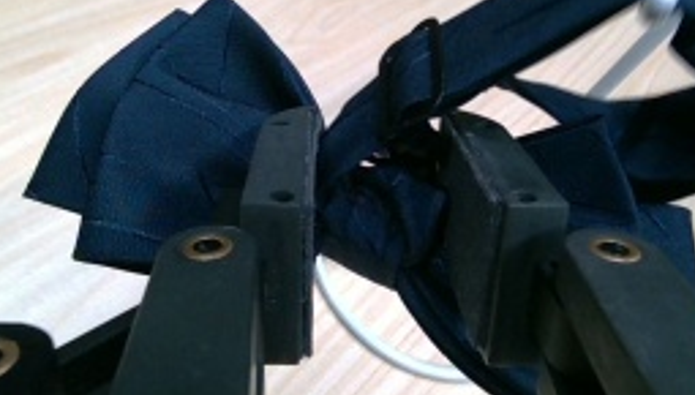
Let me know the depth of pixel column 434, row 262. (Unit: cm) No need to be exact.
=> 11 cm.
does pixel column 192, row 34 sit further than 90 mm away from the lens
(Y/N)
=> Y.
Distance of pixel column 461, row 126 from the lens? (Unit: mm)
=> 103 mm.
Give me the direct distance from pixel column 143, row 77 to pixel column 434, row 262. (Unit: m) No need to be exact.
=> 0.07 m.
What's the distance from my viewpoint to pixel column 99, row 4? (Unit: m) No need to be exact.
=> 0.31 m.
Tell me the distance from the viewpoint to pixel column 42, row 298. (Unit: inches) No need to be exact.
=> 9 in.
